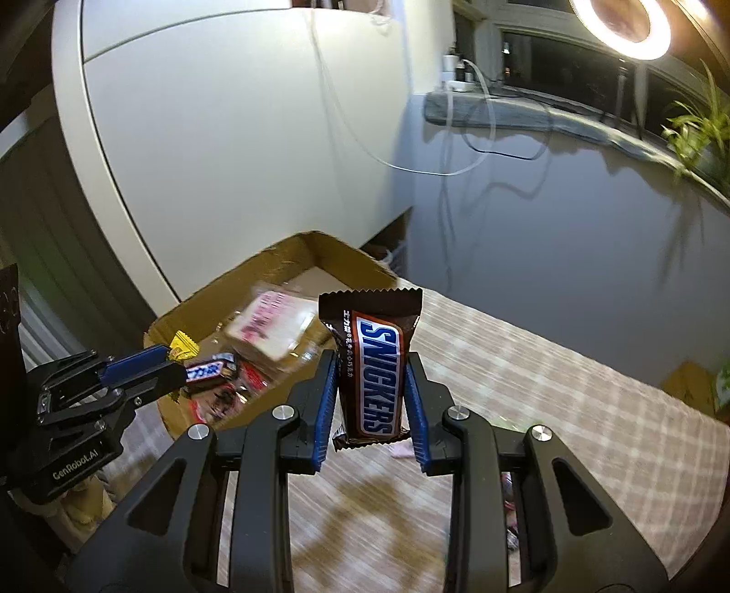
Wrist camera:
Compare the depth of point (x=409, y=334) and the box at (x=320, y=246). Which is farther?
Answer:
the box at (x=320, y=246)
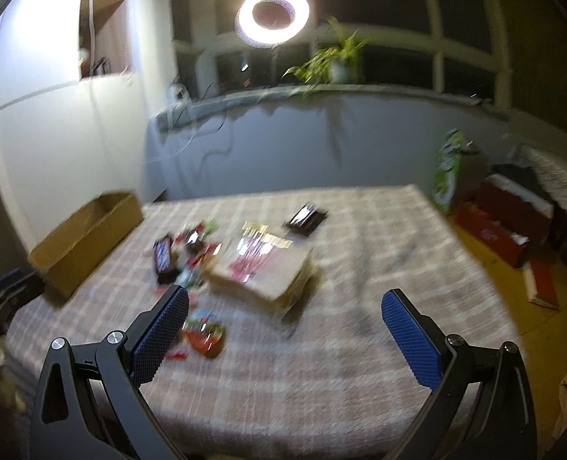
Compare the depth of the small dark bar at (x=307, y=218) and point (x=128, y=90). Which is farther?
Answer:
point (x=128, y=90)
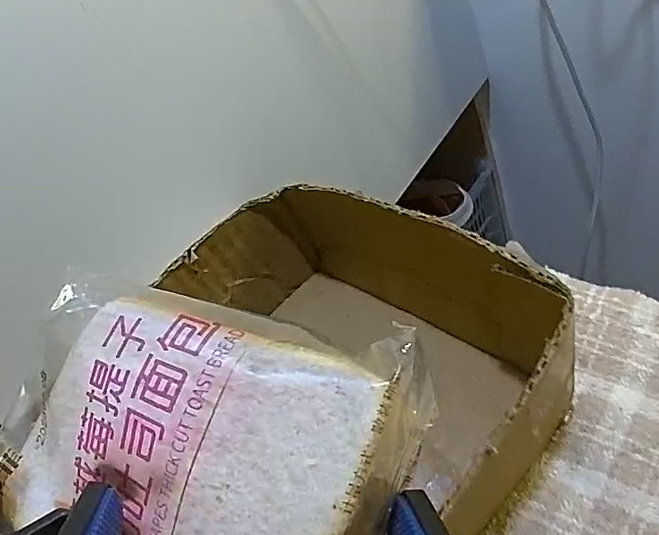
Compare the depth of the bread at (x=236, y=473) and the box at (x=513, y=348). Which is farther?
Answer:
the box
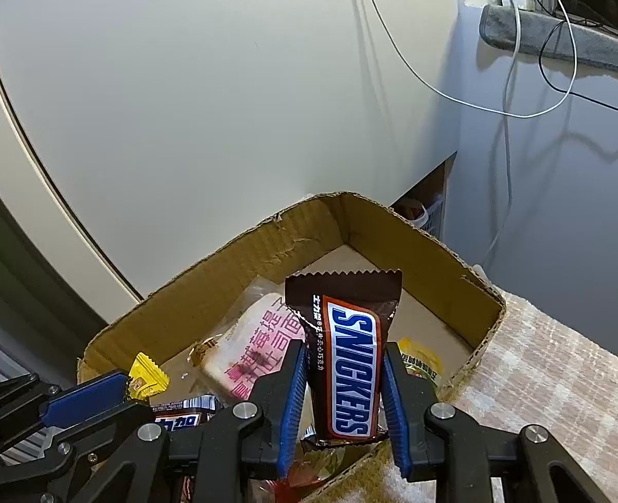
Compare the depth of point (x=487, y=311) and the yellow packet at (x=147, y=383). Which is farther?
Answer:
point (x=487, y=311)
